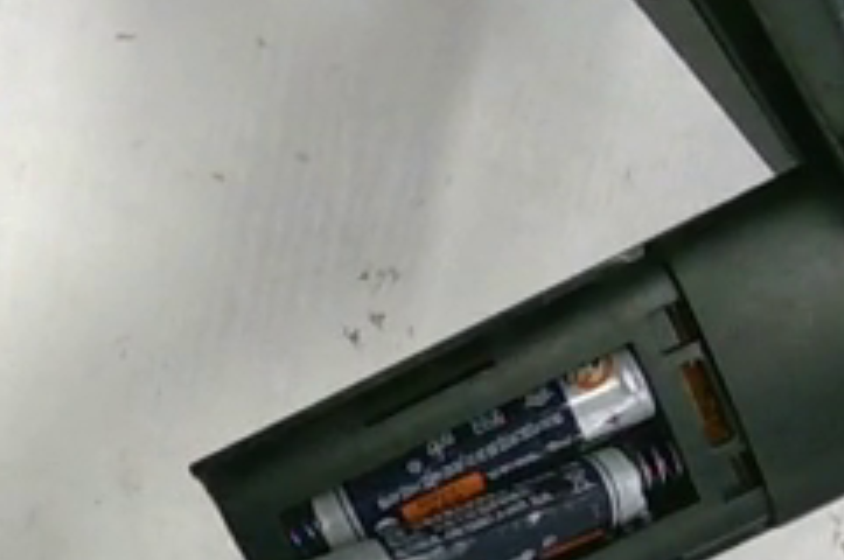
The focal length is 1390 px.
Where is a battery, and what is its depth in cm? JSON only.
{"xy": [604, 397], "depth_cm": 16.2}
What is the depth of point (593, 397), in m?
0.162
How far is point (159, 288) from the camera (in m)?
0.341
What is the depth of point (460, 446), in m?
0.163
